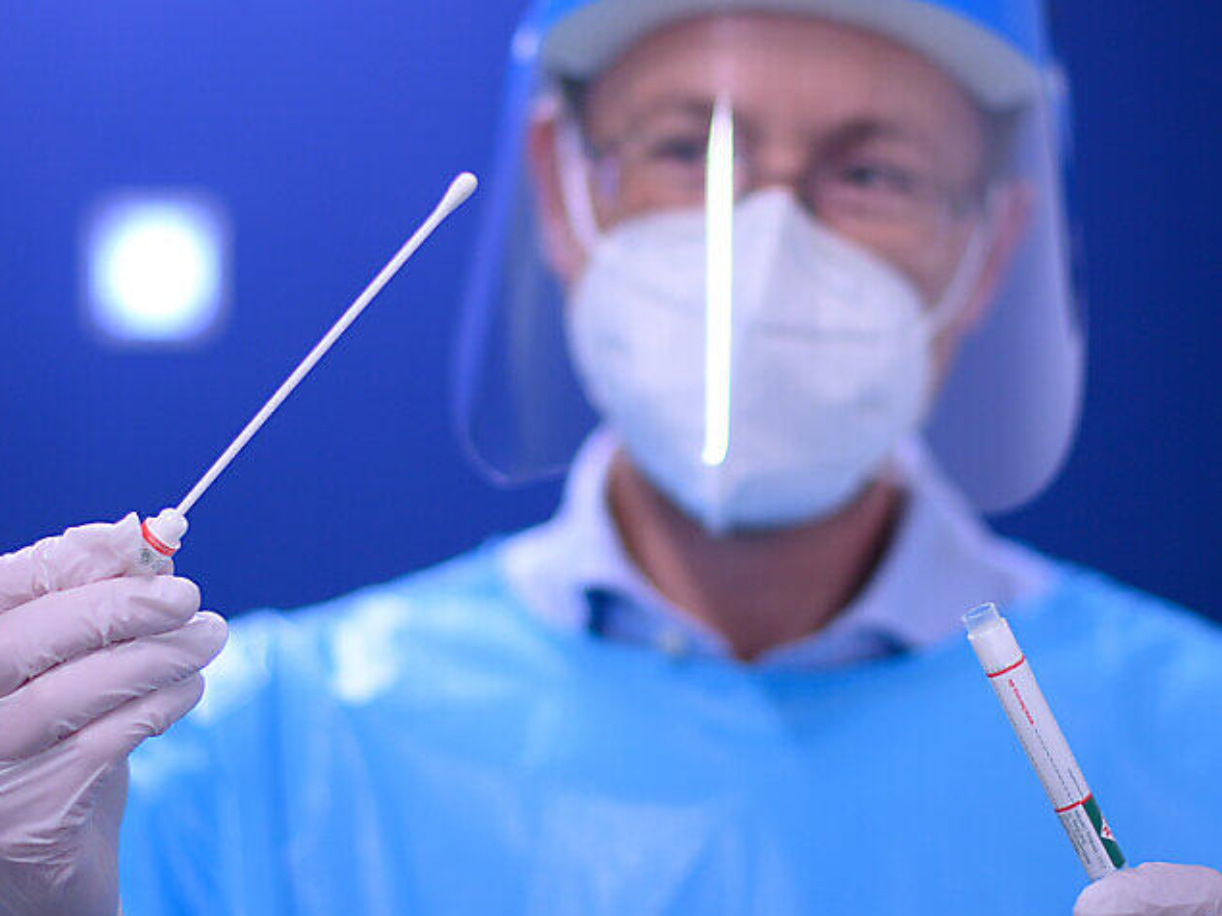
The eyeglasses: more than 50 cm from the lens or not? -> yes
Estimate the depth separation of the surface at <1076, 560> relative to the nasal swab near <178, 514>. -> 24.8 cm
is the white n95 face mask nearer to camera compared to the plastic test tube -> no
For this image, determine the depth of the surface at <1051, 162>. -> 86.7 cm
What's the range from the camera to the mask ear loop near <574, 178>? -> 85.8 cm
